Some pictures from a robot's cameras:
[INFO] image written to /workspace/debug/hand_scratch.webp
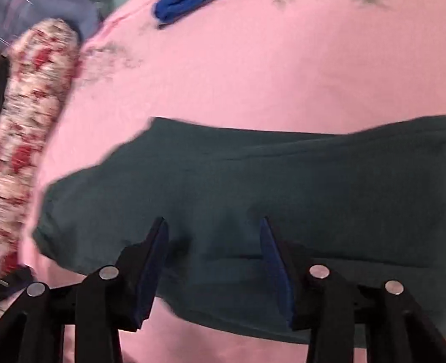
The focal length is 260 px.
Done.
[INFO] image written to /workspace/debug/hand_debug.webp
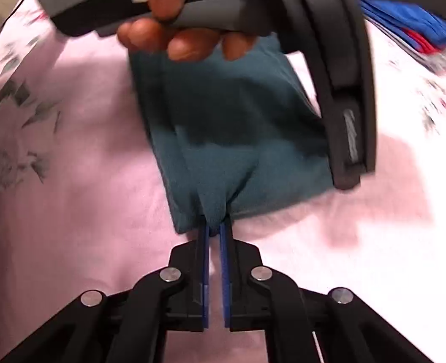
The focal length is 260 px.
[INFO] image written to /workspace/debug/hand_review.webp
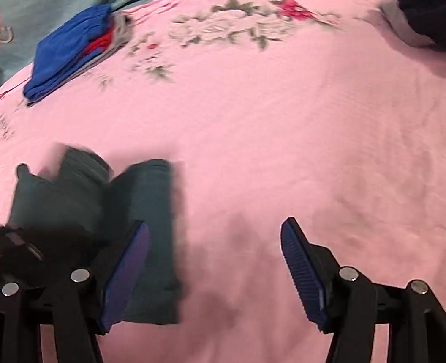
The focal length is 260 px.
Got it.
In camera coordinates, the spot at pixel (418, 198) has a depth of 165 mm.
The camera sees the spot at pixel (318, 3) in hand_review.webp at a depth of 364 mm.
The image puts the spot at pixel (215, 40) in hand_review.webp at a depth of 348 mm.
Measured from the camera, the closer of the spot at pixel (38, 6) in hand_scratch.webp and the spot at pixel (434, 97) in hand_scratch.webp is the spot at pixel (434, 97) in hand_scratch.webp.
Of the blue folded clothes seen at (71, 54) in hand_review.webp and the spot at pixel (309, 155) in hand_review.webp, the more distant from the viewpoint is the blue folded clothes seen at (71, 54) in hand_review.webp.
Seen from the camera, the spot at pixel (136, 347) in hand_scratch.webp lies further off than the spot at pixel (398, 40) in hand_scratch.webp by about 29 mm.
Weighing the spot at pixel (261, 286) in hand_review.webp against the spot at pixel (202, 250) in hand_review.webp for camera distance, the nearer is the spot at pixel (261, 286) in hand_review.webp.
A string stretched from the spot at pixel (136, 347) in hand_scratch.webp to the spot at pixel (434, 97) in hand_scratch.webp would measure 330 mm.
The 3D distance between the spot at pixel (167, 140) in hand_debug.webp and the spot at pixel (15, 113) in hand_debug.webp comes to 155 mm.
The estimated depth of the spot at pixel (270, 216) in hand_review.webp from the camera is 194 mm.
